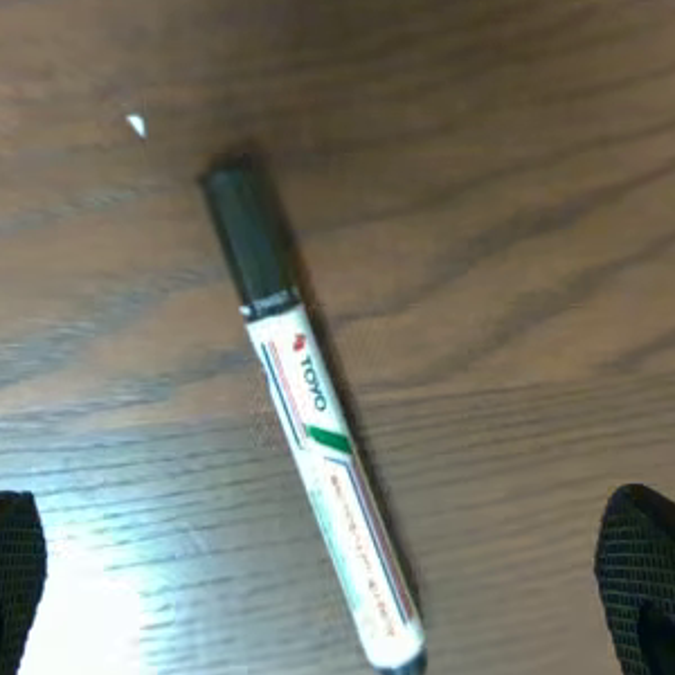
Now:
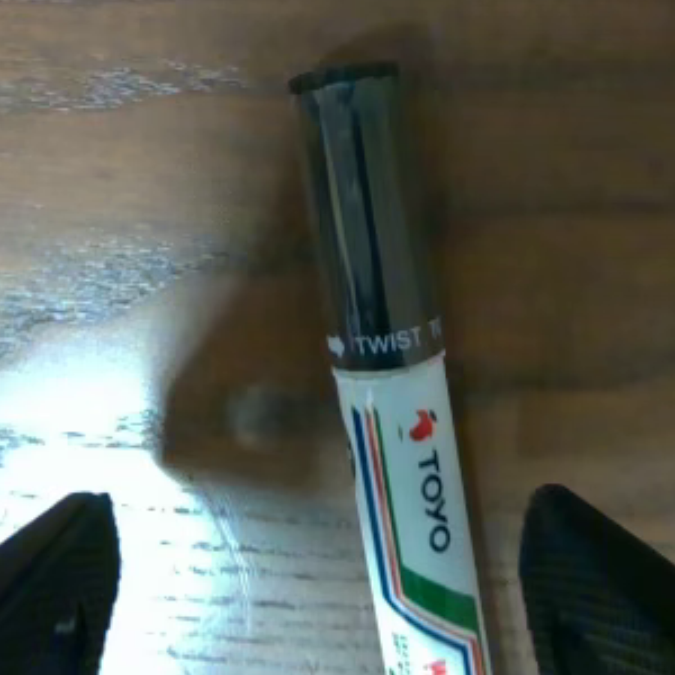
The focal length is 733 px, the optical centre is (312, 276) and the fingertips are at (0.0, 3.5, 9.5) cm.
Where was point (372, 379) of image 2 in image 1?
[266, 322]
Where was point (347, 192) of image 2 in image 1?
[236, 230]
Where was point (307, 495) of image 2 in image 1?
[247, 410]
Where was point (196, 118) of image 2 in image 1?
[146, 207]
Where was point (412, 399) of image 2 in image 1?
[290, 329]
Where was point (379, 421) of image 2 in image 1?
[275, 346]
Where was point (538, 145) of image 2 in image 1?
[331, 187]
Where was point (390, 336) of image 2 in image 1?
[270, 297]
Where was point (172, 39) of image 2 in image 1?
[126, 166]
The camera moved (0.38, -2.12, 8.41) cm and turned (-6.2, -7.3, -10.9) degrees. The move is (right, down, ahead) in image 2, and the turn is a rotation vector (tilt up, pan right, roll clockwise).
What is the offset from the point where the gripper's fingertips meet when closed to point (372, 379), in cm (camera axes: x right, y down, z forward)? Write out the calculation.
Match in image 1: (266, 322)
Lens distortion: small
Without the rotation = (266, 322) rotated by (6.2, 7.3, 10.9) degrees = (359, 242)
Shift in y = 242 − 379 = -137 px
Pixels from centre = 242 − 276 = -34 px
Depth = (focal length × move down − pixels from centre × move ahead) ÷ shift = (733 × (-2.12) − (-34) × 8.41) ÷ (-137) = (-1553.96 − (-285.94)) ÷ (-137) = -1268.02 ÷ (-137) = 9.3 cm
Right of the camera = (x − centre x) × depth ÷ focal length = (372 − 312) × 9.3 ÷ 733 = 0.8 cm
Down from the camera = (y − centre y) × depth ÷ focal length = (379 − 276) × 9.3 ÷ 733 = 1.3 cm
Offset = (right, down, depth) − fingertips = (0.8, 1.3, 9.3) − (0.0, 3.5, 9.5) = (0.8, -2.2, -0.2) cm
Would the fingertips close on that exact spot? no
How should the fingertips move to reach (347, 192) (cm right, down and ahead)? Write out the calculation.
Match in image 1: (236, 230)
Lens distortion: small
Without the rotation = (236, 230) rotated by (6.2, 7.3, 10.9) degrees = (347, 145)
Shift in y = 145 − 192 = -47 px
Pixels from centre = 145 − 276 = -131 px
Depth = (focal length × move down − pixels from centre × move ahead) ÷ shift = (733 × (-2.12) − (-131) × 8.41) ÷ (-47) = (-1553.96 − (-1101.71)) ÷ (-47) = -452.25 ÷ (-47) = 9.6 cm
Right of the camera = (x − centre x) × depth ÷ focal length = (347 − 312) × 9.6 ÷ 733 = 0.5 cm
Down from the camera = (y − centre y) × depth ÷ focal length = (192 − 276) × 9.6 ÷ 733 = -1.1 cm
Offset = (right, down, depth) − fingertips = (0.5, -1.1, 9.6) − (0.0, 3.5, 9.5) = (0.5, -4.6, 0.1) cm
Would the fingertips close on that exact spot? no
